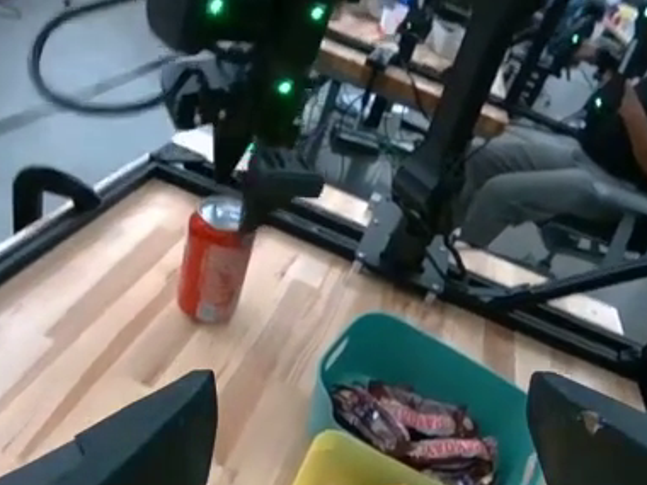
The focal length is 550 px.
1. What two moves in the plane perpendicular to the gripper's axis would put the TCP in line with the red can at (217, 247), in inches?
4.6 in left and 2.9 in down.
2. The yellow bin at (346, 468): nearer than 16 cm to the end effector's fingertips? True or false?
False
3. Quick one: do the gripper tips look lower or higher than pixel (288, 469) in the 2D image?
Higher.
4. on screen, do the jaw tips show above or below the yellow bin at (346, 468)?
Above.
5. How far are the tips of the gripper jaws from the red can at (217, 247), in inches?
17.1 in.
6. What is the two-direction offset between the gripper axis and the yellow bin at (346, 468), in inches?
0.1 in right and 8.8 in down.
